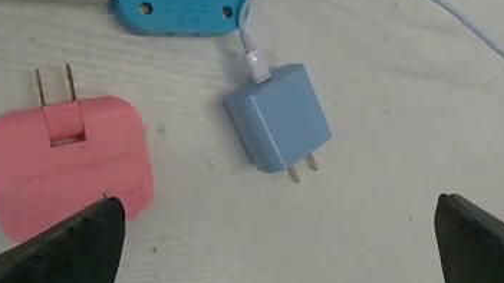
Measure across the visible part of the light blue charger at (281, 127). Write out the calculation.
True size ~ 4.3 cm
Edge pixels: (244, 146), (320, 108)
Size in the image = sqrt((320 - 244)**2 + (146 - 108)**2) = 85 px
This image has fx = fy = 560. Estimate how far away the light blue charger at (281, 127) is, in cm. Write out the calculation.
Distance from the camera = focal length * true size / size in the image = 560 * 4.3 / 85 = 28.3 cm
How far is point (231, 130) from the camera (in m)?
0.294
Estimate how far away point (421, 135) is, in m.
0.361
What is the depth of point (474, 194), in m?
0.385
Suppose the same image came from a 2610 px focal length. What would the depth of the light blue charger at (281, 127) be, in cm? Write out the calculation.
Distance from the camera = focal length * true size / size in the image = 2610 * 4.3 / 85 = 132.0 cm
